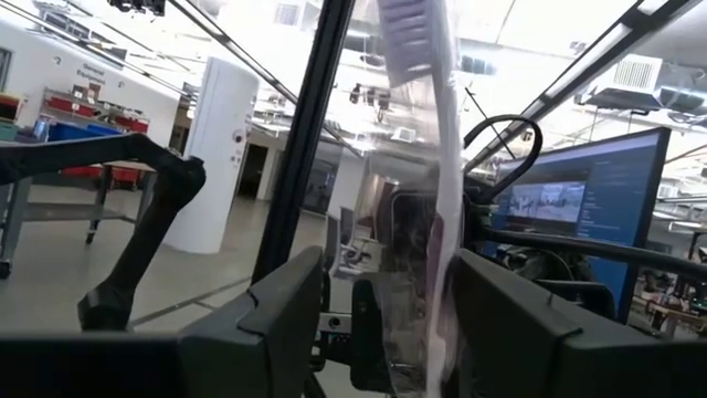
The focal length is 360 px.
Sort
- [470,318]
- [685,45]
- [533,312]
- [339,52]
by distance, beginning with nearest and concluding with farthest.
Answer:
[533,312], [470,318], [339,52], [685,45]

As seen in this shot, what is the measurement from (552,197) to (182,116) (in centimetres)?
499.5

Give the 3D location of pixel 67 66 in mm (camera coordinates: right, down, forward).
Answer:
(-3370, -1566, 4181)

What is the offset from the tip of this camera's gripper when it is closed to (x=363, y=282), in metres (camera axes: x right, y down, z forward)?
(-0.005, 0.024, 0.074)

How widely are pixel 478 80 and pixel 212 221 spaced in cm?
315.3

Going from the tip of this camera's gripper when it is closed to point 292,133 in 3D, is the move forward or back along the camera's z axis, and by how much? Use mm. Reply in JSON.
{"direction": "forward", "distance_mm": 393}

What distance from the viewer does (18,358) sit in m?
0.035

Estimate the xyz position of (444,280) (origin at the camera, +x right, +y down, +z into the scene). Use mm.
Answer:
(27, 24, 105)

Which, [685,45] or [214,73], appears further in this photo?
[214,73]

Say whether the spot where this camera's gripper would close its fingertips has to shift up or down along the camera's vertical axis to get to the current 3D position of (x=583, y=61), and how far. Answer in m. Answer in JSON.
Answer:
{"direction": "up", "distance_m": 0.862}

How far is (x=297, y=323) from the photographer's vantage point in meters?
0.078

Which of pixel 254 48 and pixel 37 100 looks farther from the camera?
pixel 37 100

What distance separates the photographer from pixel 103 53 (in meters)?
4.360

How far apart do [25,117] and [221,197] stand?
7.874 ft

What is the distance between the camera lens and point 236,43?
3654 mm

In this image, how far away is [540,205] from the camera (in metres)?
1.015

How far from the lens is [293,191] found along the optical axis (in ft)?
1.647

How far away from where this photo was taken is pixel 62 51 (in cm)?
413.0

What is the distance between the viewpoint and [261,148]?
531.0cm

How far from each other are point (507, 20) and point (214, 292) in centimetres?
344.1

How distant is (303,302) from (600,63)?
2600mm

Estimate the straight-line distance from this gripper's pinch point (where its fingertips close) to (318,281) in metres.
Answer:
0.023

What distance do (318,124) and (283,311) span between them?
17.95 inches

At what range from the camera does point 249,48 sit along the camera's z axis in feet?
12.131

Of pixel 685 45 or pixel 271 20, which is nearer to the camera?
pixel 685 45

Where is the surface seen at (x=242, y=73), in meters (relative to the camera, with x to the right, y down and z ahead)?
(-1.177, -1.335, 3.775)

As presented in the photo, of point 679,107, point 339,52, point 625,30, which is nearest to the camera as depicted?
point 339,52
